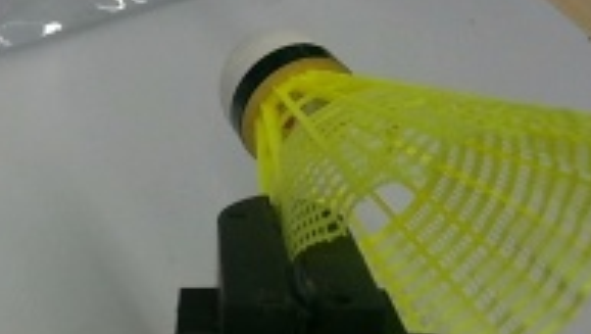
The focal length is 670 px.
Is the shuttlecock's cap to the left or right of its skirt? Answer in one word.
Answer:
Left
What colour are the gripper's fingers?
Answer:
The gripper's fingers are black.
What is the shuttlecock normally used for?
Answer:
It is hit back and forth with rackets in badminton.
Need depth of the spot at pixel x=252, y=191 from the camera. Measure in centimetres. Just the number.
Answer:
23.6
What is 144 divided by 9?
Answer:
144 divided by 9 is 16.
